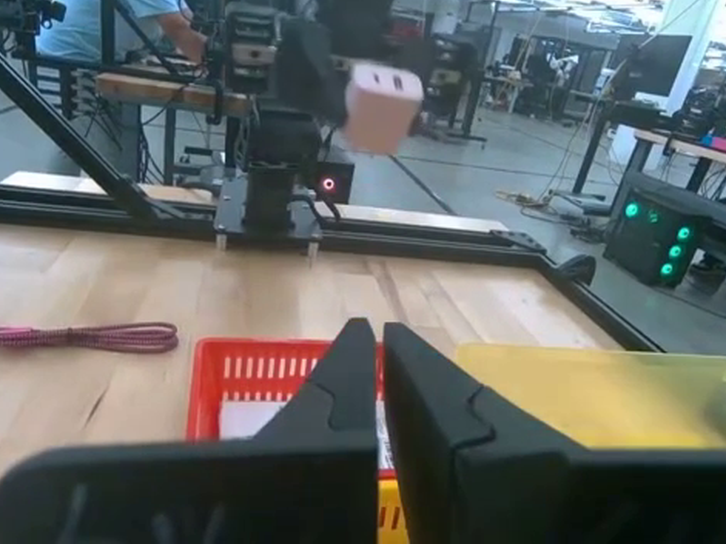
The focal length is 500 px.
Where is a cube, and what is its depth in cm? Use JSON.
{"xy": [387, 108], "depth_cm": 30.4}
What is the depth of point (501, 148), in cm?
451.9
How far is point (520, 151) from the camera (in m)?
4.49
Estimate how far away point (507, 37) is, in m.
4.42
